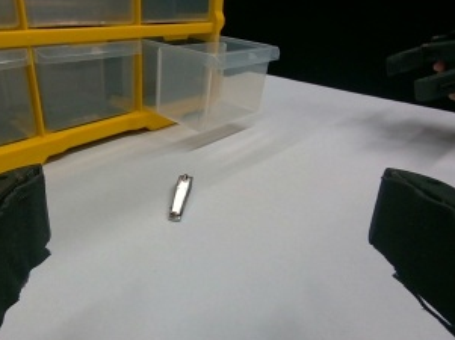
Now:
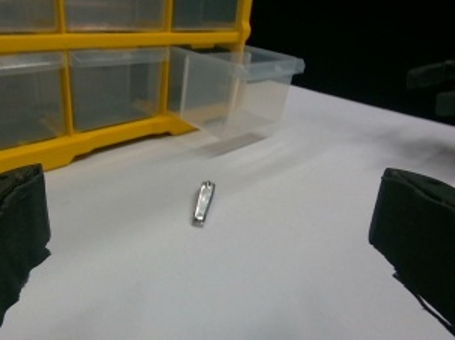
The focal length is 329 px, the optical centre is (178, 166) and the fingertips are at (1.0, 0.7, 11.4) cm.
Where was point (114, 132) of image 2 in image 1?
[88, 130]
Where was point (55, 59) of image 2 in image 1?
[19, 57]
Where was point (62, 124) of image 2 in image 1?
[33, 124]
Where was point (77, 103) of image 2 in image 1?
[48, 102]
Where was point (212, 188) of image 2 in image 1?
[190, 181]
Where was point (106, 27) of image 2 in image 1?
[73, 22]
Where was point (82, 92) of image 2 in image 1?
[52, 91]
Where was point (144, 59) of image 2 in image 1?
[115, 53]
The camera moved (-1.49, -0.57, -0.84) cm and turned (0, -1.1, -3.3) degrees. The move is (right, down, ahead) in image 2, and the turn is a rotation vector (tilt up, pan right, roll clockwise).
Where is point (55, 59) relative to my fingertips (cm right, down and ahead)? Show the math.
Match in image 1: (19, 57)
Lens distortion: small
Without the rotation = (19, 57) rotated by (0, 1.1, 3.3) degrees = (33, 49)
Parallax in x = 33 − 55 = -22 px
Pixels from centre = 33 − 178 = -145 px
Depth = (focal length × move right − pixels from centre × move ahead) / parallax = (329 × (-1.49) − (-145) × (-0.84)) / (-22) = (-490.21 − 121.8) / (-22) = -612.01 / (-22) = 27.8 cm
Right of the camera = (x − centre x) × depth / focal length = (55 − 178) × 27.8 / 329 = -10.4 cm
Down from the camera = (y − centre y) × depth / focal length = (59 − 166) × 27.8 / 329 = -9.0 cm
From the fingertips = (right, down, depth) − fingertips = (-10.4, -9.0, 27.8) − (1.0, 0.7, 11.4) = (-11.4, -9.7, 16.4) cm
If I closed now, would that point be between the fingertips? no
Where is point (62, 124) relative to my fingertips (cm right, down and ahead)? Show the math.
Match in image 1: (33, 124)
Lens distortion: small
Without the rotation = (33, 124) rotated by (0, 1.1, 3.3) degrees = (43, 116)
Parallax in x = 43 − 62 = -19 px
Pixels from centre = 43 − 178 = -135 px
Depth = (focal length × move right − pixels from centre × move ahead) / parallax = (329 × (-1.49) − (-135) × (-0.84)) / (-19) = (-490.21 − 113.4) / (-19) = -603.61 / (-19) = 31.8 cm
Right of the camera = (x − centre x) × depth / focal length = (62 − 178) × 31.8 / 329 = -11.2 cm
Down from the camera = (y − centre y) × depth / focal length = (124 − 166) × 31.8 / 329 = -4.1 cm
From the fingertips = (right, down, depth) − fingertips = (-11.2, -4.1, 31.8) − (1.0, 0.7, 11.4) = (-12.2, -4.8, 20.4) cm
If I closed now, would that point be between the fingertips? no
